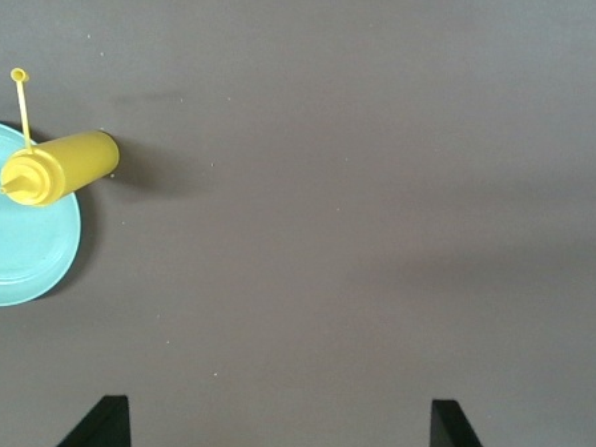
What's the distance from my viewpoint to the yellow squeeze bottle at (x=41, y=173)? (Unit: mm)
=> It's 390 millimetres away.
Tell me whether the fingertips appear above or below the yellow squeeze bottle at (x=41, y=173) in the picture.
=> In the picture, the fingertips are below the yellow squeeze bottle at (x=41, y=173).
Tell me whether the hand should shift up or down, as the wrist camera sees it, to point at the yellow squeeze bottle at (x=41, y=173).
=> Up, in its own frame.
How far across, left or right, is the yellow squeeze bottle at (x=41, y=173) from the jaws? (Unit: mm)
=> 198 millimetres to the left, more or less.
